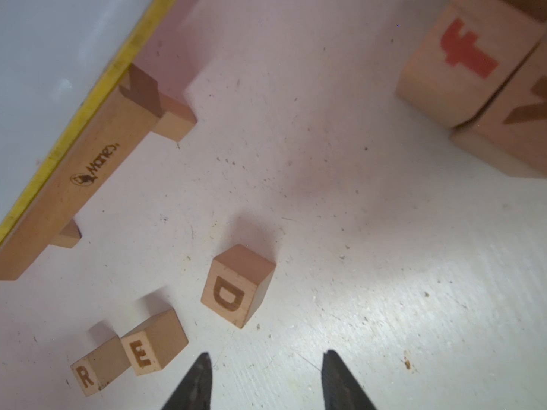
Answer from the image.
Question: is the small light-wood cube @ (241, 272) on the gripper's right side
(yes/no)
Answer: no

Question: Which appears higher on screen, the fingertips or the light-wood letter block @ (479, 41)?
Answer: The light-wood letter block @ (479, 41) is higher in the photo.

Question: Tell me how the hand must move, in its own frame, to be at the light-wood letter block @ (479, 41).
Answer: Travel 7.0 centimeters right, 10.1 centimeters up and 4.0 centimeters forward.

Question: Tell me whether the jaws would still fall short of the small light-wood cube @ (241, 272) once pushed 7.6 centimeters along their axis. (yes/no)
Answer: no

